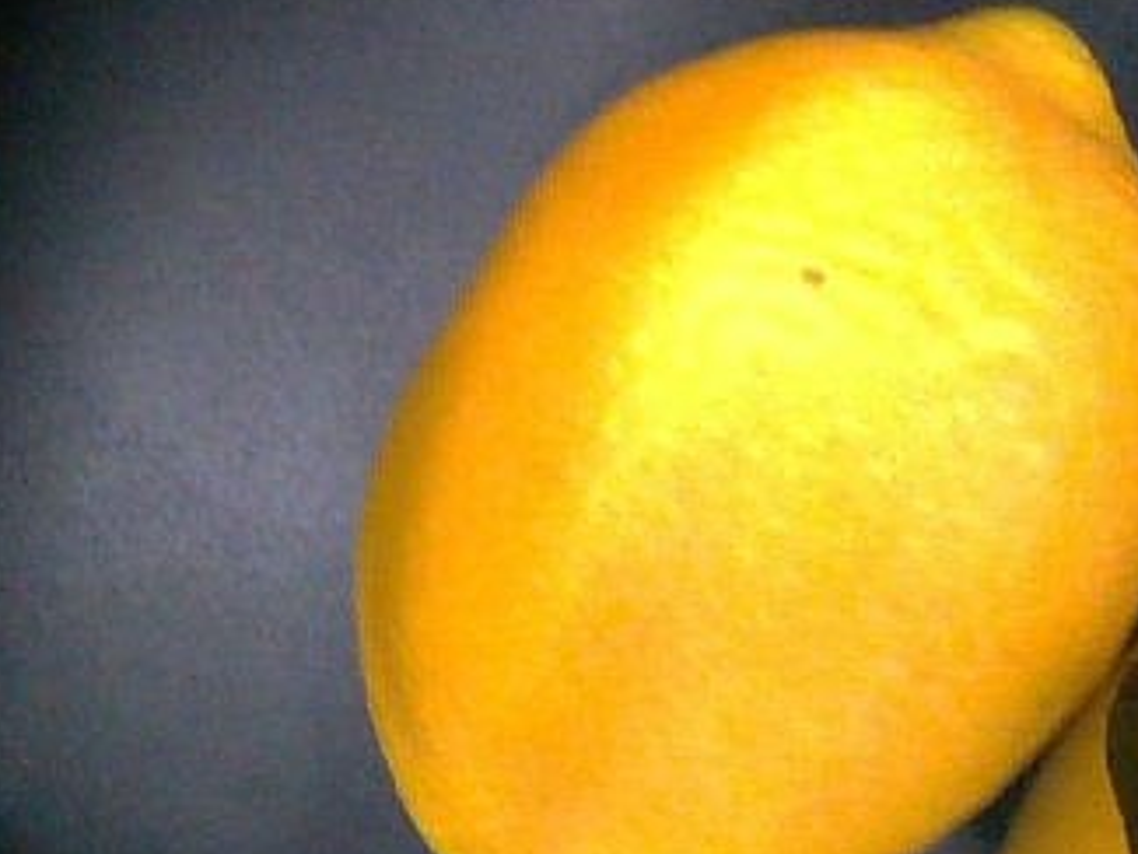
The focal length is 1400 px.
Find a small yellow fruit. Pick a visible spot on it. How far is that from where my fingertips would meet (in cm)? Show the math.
Where the fingertips would meet: at (531, 698), depth ≈ 10.0 cm
Small yellow fruit: at (789, 453), depth ≈ 9.8 cm
Forward = object depth - fingertip depth = 9.8 - 10.0 = -0.2 cm
Right of the fingertips ≈ 1.8 cm
Down from the fingertips ≈ -1.8 cm
Straight-line distance = √(forward² + right² + down²) = √((-0.2)² + 1.8² + (-1.8)²) = 2.6 cm
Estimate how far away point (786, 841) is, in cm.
10.7
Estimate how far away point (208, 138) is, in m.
0.162
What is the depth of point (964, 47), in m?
0.107
